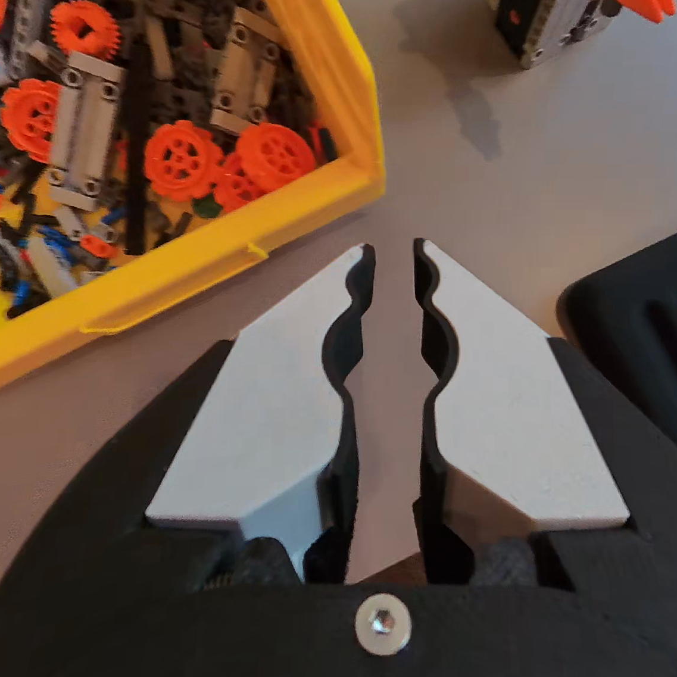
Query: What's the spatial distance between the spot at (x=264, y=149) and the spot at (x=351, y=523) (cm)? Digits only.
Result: 18.5
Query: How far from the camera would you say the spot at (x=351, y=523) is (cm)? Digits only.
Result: 24.2
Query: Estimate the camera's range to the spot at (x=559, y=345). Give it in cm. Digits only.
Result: 9.0
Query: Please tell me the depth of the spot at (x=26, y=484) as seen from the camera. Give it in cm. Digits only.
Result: 27.0
